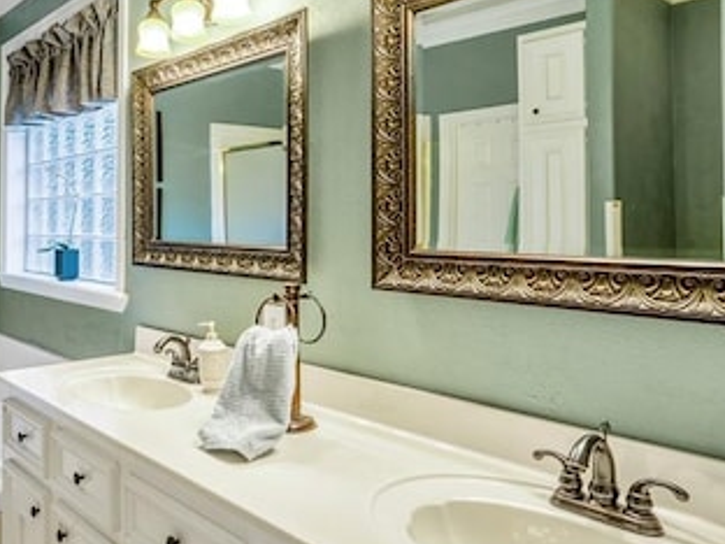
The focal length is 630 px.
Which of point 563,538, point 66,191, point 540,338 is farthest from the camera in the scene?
point 66,191

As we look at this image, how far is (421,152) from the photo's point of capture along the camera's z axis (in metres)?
1.40

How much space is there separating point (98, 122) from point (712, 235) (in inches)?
90.2

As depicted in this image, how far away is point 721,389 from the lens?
1.13m

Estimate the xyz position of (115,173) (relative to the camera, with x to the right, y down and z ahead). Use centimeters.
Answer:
(-97, -39, 231)

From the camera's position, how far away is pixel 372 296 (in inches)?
59.7

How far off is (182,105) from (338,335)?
935 millimetres

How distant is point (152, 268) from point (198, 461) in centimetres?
108

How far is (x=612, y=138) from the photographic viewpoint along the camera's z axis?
1.19 metres

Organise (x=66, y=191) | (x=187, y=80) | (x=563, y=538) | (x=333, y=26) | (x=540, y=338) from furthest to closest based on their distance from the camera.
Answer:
(x=66, y=191) > (x=187, y=80) > (x=333, y=26) > (x=540, y=338) > (x=563, y=538)

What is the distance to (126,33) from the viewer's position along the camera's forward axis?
6.98 feet

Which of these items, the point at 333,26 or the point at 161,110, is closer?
the point at 333,26

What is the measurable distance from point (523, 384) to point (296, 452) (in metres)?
0.45

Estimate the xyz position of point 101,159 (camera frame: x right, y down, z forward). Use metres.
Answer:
(-1.15, -0.50, 2.57)

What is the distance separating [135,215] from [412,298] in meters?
1.16

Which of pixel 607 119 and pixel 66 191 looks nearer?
pixel 607 119

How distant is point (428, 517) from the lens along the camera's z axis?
110cm

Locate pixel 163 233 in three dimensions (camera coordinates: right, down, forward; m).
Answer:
(-0.67, -0.13, 2.03)

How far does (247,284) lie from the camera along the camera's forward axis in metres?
1.80

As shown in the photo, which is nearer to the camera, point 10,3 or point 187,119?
point 187,119

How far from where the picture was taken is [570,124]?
1.23 m

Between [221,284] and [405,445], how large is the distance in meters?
0.79

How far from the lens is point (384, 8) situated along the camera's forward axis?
4.67 feet
